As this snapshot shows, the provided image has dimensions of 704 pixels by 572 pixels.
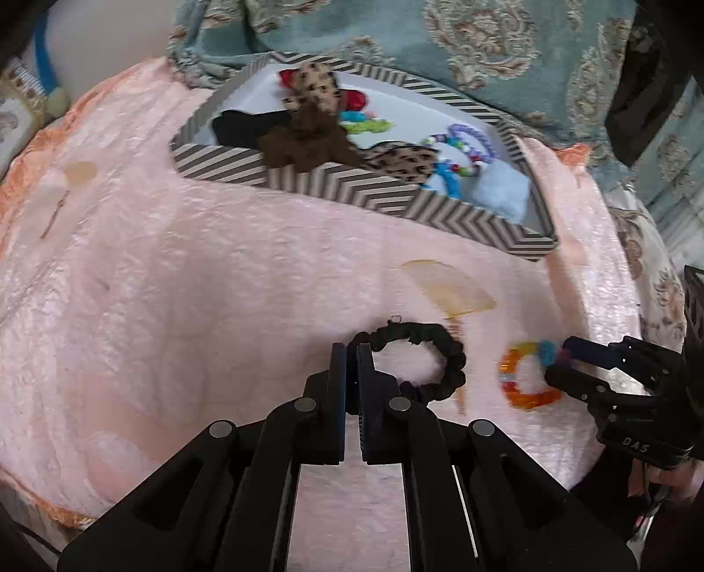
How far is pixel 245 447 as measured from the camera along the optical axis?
61 mm

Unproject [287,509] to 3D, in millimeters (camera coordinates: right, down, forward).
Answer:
(-13, 47, 42)

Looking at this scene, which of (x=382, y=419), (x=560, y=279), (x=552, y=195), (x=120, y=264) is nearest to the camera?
(x=382, y=419)

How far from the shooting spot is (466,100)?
27.6 cm

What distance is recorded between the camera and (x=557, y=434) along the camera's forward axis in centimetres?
13.8

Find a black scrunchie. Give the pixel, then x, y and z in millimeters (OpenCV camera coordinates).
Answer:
(453, 352), at (61, 37, 148)

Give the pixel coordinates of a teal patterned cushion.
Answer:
(440,39)

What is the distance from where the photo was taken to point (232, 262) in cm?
15.1

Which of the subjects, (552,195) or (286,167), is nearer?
(286,167)

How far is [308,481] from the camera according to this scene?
0.11m

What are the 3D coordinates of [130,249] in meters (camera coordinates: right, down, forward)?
(-0.144, -0.026, 0.136)

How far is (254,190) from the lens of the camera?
0.18 m

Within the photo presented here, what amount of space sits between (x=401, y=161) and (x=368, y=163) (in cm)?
2.5

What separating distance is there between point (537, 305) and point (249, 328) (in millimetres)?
222

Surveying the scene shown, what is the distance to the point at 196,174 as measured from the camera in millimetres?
171

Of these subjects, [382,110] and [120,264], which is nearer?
[120,264]

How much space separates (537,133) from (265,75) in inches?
17.21

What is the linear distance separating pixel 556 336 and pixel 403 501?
0.18 meters

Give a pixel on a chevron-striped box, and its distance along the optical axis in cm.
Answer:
[334, 185], 17.5 cm

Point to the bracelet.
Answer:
[523, 387]

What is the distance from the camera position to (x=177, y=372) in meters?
0.12
